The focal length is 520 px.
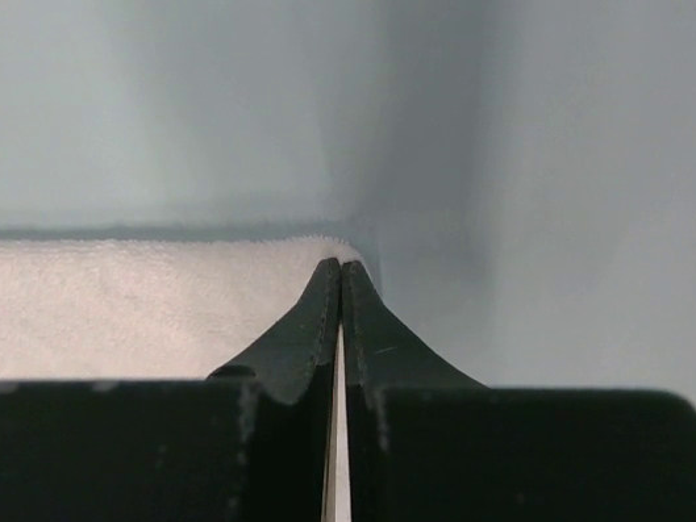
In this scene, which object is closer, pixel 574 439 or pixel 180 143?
pixel 574 439

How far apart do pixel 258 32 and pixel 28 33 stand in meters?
0.083

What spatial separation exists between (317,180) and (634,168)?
3.29 inches

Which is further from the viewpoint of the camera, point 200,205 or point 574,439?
point 200,205

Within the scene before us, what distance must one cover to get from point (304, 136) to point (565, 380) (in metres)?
0.105

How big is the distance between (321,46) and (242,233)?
0.205ft

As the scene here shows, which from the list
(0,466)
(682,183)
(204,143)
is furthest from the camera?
(204,143)

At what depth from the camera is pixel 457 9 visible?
125 millimetres

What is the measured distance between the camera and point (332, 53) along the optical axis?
0.138 meters

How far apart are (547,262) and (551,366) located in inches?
1.28

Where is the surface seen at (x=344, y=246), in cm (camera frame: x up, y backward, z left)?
(0.4, -15.7, 0.1)

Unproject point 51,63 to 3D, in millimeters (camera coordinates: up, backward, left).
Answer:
(65, -165, 97)

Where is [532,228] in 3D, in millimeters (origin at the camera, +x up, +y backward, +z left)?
(9, -139, -50)

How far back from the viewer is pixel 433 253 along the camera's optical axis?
0.150 m

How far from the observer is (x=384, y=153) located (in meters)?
0.143

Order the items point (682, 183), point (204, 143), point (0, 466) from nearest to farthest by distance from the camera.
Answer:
point (0, 466) < point (682, 183) < point (204, 143)

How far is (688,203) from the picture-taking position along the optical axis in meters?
0.125

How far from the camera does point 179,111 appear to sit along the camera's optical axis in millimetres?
157

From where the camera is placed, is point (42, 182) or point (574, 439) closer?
point (574, 439)

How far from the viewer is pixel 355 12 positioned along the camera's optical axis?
132mm

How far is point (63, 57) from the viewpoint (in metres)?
0.162

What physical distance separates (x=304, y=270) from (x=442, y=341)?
0.159ft

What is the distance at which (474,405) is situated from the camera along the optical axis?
39 mm
